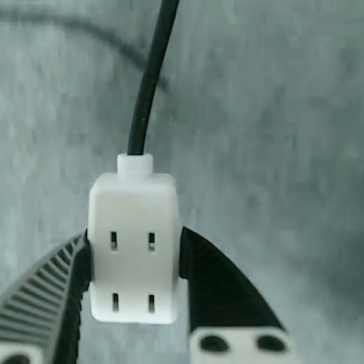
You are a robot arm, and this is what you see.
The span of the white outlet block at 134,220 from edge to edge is 32 mm.
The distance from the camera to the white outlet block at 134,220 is 114 mm.
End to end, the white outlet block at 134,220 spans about 58 mm.
